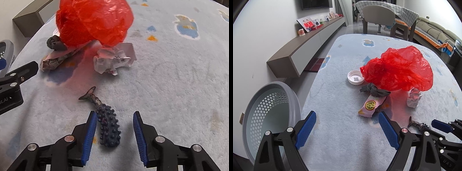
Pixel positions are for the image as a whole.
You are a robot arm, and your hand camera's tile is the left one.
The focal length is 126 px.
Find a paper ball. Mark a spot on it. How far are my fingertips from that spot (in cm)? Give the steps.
Where the fingertips would meet: at (115, 121), depth: about 12.9 cm
Paper ball: at (113, 61), depth: about 14.4 cm
Ahead = object depth - fingertip depth = 14.4 - 12.9 = 1.5 cm
Right of the fingertips: about -0.2 cm
Down from the fingertips: about -6.7 cm
Straight-line distance = sqrt(ahead^2 + right^2 + down^2) = sqrt(1.5^2 + (-0.2)^2 + (-6.7)^2) = 6.9 cm
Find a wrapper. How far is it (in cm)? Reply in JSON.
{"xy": [59, 60], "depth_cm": 17.1}
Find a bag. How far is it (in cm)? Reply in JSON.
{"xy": [93, 13], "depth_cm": 9.7}
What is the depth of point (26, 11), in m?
0.549
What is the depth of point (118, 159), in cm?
11.3
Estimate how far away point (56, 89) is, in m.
0.162
